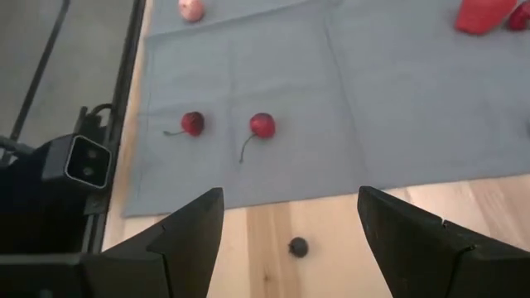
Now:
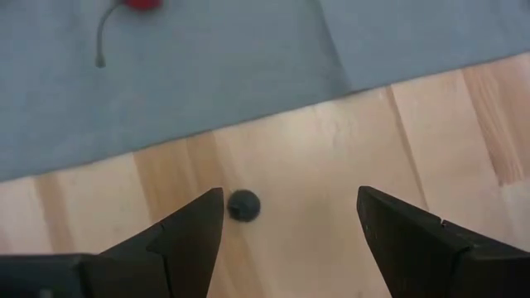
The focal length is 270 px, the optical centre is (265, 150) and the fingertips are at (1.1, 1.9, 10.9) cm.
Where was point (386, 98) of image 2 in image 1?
[404, 195]
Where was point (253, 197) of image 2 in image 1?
[305, 242]
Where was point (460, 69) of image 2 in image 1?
[467, 181]
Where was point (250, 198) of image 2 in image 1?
[302, 242]
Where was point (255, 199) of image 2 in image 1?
[306, 243]
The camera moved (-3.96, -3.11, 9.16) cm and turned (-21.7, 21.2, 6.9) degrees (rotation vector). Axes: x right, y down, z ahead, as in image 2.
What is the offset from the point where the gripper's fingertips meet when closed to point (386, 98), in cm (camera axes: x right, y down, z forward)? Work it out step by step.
In image 1: (404, 195)
Lens distortion: small
Corrected for the turn = (404, 195) rotated by (21.7, -21.2, -6.9) degrees = (292, 81)
Shift in x = 292 - 386 = -94 px
Pixels from centre = 292 - 265 = 27 px
Depth = (focal length * move right - pixels from centre * move ahead) / shift = (270 * (-3.96) - 27 * 9.16) / (-94) = (-1069.2 - 247.32) / (-94) = -1316.52 / (-94) = 14.0 cm
Right of the camera = (x - centre x) * depth / focal length = (386 - 265) * 14.0 / 270 = 6.3 cm
Down from the camera = (y - centre y) * depth / focal length = (98 - 150) * 14.0 / 270 = -2.7 cm
From the fingertips = (right, down, depth) - fingertips = (6.3, -2.7, 14.0) - (1.1, 1.9, 10.9) = (5.2, -4.6, 3.1) cm
Is that point where the fingertips would close? no
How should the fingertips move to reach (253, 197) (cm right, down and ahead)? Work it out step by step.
In image 1: (305, 242)
Lens distortion: small
Corrected for the turn = (305, 242) rotated by (21.7, -21.2, -6.9) degrees = (208, 137)
Shift in y = 137 - 197 = -60 px
Pixels from centre = 137 - 150 = -13 px
Depth = (focal length * move down - pixels from centre * move ahead) / shift = (270 * (-3.11) - (-13) * 9.16) / (-60) = (-839.7 - (-119.08)) / (-60) = -720.62 / (-60) = 12.0 cm
Right of the camera = (x - centre x) * depth / focal length = (253 - 265) * 12.0 / 270 = -0.5 cm
Down from the camera = (y - centre y) * depth / focal length = (197 - 150) * 12.0 / 270 = 2.1 cm
From the fingertips = (right, down, depth) - fingertips = (-0.5, 2.1, 12.0) - (1.1, 1.9, 10.9) = (-1.6, 0.2, 1.1) cm
Is that point where the fingertips would close? maybe
